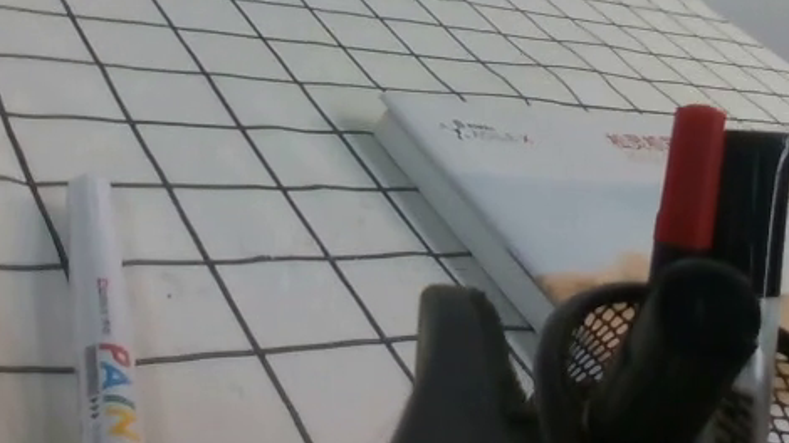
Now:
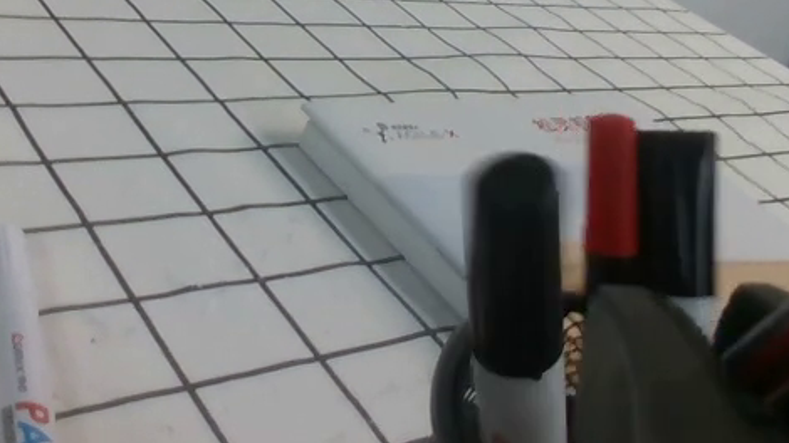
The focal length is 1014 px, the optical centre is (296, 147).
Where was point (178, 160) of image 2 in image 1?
[256, 134]
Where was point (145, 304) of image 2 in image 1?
[219, 268]
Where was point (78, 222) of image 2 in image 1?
[159, 182]
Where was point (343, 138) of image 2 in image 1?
[420, 130]
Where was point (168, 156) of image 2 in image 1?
[247, 130]
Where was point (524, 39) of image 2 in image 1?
[599, 56]
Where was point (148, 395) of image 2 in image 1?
[220, 354]
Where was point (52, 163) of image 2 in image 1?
[137, 124]
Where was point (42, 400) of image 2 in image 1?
[124, 344]
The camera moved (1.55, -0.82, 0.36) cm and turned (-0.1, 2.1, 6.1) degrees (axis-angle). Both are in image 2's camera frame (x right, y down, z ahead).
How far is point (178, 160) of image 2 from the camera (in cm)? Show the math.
In image 1: (256, 134)
Lens distortion: small
Corrected for the turn = (256, 134) rotated by (0.1, -2.1, -6.1) degrees = (218, 139)
Shift in x = 218 - 178 = 40 px
Pixels from centre = 218 - 296 = -78 px
Depth = (focal length * move right - pixels from centre * move ahead) / shift = (1014 * 1.55 - (-78) * 0.36) / 40 = (1571.7 - (-28.08)) / 40 = 1599.78 / 40 = 40.0 cm
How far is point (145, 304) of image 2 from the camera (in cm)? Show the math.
In image 1: (219, 268)
Lens distortion: small
Corrected for the turn = (219, 268) rotated by (0.1, -2.1, -6.1) degrees = (195, 276)
Shift in x = 195 - 145 = 50 px
Pixels from centre = 195 - 296 = -101 px
Depth = (focal length * move right - pixels from centre * move ahead) / shift = (1014 * 1.55 - (-101) * 0.36) / 50 = (1571.7 - (-36.36)) / 50 = 1608.06 / 50 = 32.2 cm
